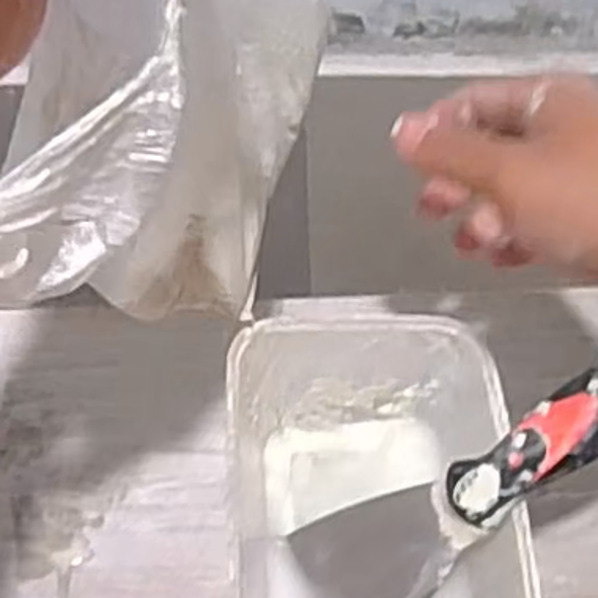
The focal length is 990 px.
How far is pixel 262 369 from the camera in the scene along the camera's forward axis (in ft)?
1.488

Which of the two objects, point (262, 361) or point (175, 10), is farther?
point (262, 361)

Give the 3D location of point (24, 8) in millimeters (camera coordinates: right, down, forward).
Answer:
(-71, -75, 266)

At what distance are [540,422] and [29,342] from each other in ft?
0.882

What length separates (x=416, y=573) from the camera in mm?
414

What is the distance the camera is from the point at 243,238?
0.409 m

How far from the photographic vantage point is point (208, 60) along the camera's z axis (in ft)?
1.171

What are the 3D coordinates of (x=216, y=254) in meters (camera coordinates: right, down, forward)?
(-0.033, -0.018, 0.397)

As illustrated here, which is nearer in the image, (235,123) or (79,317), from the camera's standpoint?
(235,123)

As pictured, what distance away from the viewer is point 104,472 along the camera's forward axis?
18.74 inches

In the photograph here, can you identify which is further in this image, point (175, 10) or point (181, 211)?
point (181, 211)

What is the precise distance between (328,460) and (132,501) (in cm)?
9.5

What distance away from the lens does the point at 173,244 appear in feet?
1.263

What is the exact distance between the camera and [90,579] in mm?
446

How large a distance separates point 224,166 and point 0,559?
211 millimetres

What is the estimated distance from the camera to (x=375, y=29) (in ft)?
2.537

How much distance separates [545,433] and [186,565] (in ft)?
0.584

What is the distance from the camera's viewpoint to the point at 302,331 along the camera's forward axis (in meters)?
0.454

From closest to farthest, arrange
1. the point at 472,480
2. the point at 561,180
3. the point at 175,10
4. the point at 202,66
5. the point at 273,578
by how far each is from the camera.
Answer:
the point at 175,10 → the point at 561,180 → the point at 202,66 → the point at 472,480 → the point at 273,578

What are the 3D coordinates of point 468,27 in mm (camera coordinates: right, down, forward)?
(132, -211, 774)

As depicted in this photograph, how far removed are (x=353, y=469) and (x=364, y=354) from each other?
61mm

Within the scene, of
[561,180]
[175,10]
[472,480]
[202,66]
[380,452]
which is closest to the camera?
[175,10]

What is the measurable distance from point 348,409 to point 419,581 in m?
0.104
